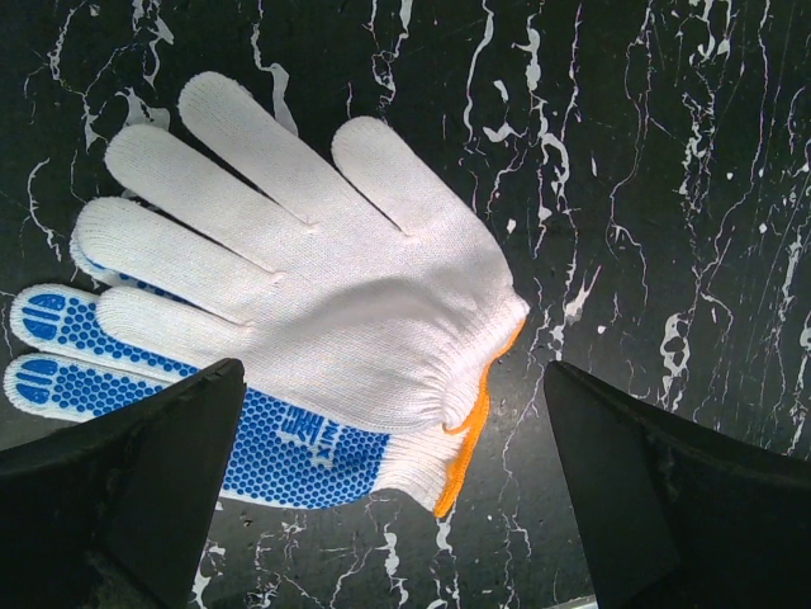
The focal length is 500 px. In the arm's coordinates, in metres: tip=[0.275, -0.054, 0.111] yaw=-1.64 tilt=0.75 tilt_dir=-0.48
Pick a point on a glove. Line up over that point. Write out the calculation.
Glove: pixel (356, 288)
Going straight down, the gripper lands at: (335, 320)
Gap right in the picture ≈ 0.013 m
Gap up in the picture ≈ 0.012 m
Picture right, in the arm's axes = (cos(yaw), sin(yaw)) = (cos(-1.64), sin(-1.64)) = (-0.069, -0.998)
Picture up, in the arm's axes = (-sin(yaw), cos(yaw)) = (0.998, -0.069)
Move = gap right × picture right + gap up × picture up = 0.013 × (-0.069, -0.998) + 0.012 × (0.998, -0.069) = (0.011, -0.014) m
New position = tip + move = (0.275, -0.054) + (0.011, -0.014) = (0.286, -0.068) m
Distance to move = √(0.011² + (-0.014)²) = 0.018 m
Already lined up (within 0.02 m)? 0.018 < 0.02, so yes
